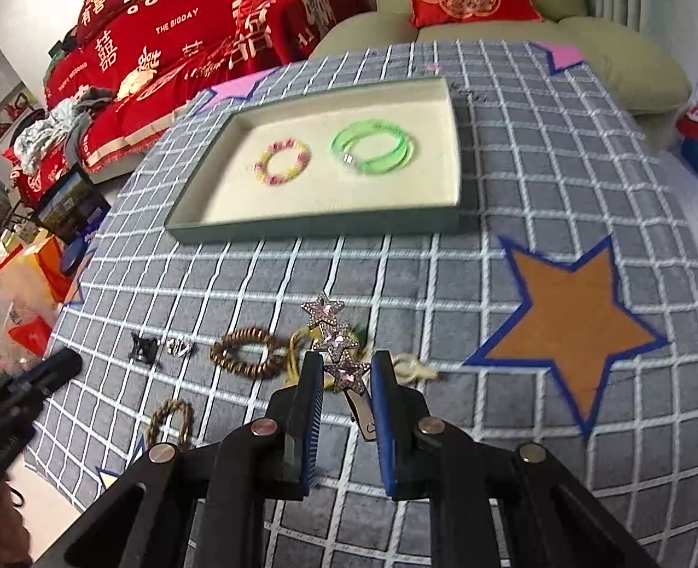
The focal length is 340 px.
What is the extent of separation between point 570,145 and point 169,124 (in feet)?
4.445

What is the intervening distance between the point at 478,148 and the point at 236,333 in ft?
0.911

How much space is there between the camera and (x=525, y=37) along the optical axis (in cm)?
59.2

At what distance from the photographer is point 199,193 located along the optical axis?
35.7 cm

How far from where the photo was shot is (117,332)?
0.999 feet

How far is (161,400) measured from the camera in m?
0.248

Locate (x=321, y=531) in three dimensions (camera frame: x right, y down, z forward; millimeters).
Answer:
(-17, 156, 171)

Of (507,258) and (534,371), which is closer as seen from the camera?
(534,371)

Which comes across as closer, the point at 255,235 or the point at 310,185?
the point at 255,235

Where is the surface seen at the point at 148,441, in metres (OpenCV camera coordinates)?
(-0.172, 0.136, 0.229)

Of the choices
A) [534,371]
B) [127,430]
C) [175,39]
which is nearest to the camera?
[534,371]

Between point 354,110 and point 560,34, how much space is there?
739 millimetres

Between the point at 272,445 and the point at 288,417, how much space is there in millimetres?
11

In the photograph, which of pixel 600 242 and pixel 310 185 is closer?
pixel 600 242

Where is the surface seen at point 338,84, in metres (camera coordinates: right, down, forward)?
(-0.014, -0.289, 0.428)

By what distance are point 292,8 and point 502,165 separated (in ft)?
2.901

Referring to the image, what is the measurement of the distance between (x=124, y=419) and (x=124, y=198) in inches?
14.50

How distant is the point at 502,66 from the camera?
1.204 feet

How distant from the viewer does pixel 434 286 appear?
0.773 ft

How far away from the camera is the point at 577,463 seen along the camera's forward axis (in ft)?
0.488

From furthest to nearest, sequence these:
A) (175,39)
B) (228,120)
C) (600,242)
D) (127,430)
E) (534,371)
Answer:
1. (175,39)
2. (228,120)
3. (127,430)
4. (600,242)
5. (534,371)

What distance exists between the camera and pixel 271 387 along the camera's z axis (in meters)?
0.230

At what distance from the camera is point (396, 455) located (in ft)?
0.226
